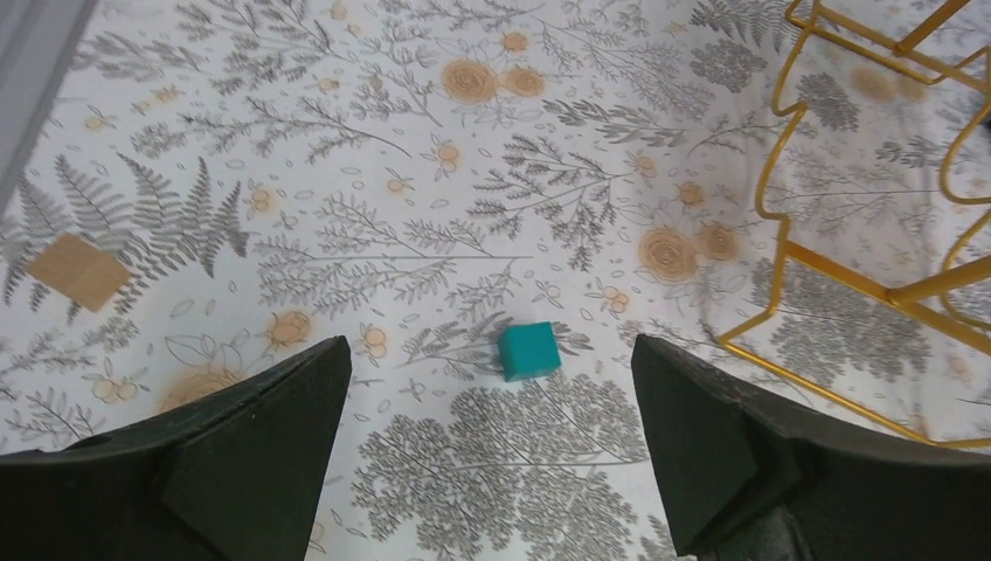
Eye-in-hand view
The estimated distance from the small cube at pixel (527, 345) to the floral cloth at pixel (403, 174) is five inches.
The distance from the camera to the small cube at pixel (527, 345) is ten inches.
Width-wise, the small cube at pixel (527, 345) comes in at one inch.
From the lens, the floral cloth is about twelve inches away.
